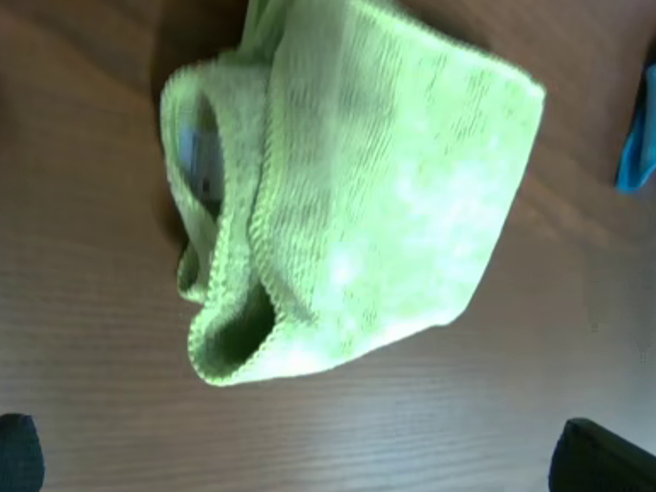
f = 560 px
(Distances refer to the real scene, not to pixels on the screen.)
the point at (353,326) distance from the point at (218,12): 0.110 m.
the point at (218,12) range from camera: 0.172 m.
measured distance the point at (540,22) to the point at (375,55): 0.165 m.
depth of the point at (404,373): 0.291 m.
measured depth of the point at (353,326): 0.186 m.
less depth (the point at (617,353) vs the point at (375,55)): The point at (375,55).
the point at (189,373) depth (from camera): 0.199 m.
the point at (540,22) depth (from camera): 0.294 m.
